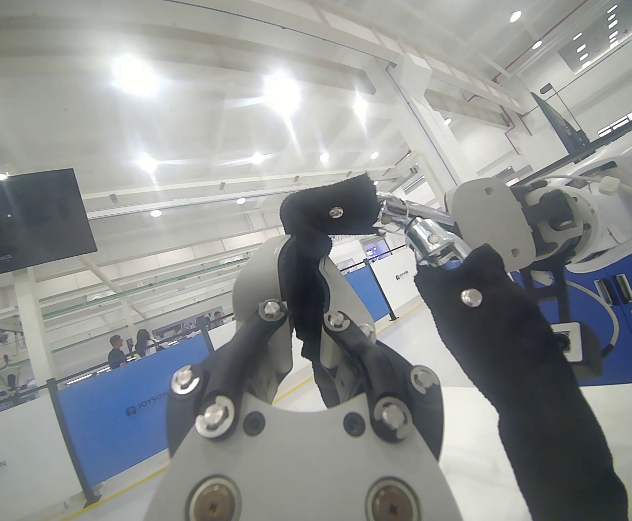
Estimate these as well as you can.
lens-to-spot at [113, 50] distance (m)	2.6
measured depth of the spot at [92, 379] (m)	2.1
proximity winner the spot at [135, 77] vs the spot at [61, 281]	spot at [135, 77]
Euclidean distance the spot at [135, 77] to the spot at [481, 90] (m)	7.6
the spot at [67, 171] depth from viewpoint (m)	2.1
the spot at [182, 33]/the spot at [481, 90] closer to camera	spot at [182, 33]
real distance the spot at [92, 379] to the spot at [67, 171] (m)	2.1
